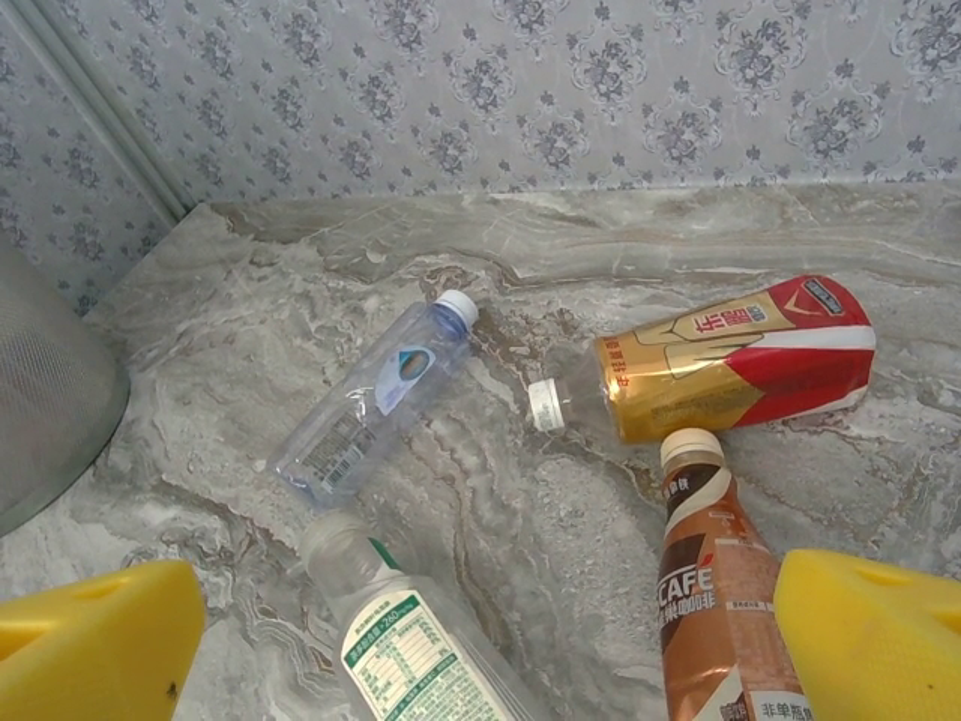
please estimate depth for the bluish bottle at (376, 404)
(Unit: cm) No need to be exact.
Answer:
37 centimetres
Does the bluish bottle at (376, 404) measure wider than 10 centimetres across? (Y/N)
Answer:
N
